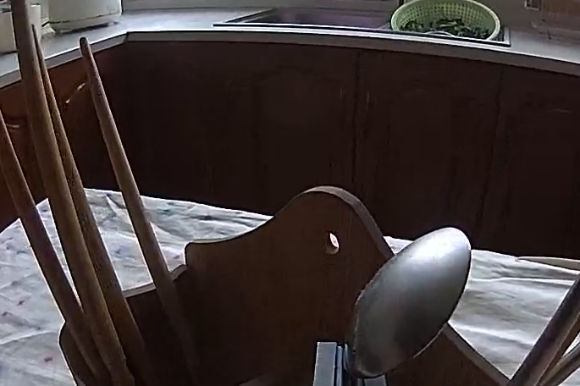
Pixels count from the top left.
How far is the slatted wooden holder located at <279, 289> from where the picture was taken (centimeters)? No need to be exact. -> Approx. 18 centimeters.
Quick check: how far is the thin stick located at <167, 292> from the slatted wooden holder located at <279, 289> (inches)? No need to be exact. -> Approx. 2 inches.
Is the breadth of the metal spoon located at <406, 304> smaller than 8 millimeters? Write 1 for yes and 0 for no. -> 0
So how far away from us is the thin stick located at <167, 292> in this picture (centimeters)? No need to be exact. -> Approx. 20 centimeters.
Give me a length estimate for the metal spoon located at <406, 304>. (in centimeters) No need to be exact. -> Approx. 4 centimeters.
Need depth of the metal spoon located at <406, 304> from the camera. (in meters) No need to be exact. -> Approx. 0.11 meters.
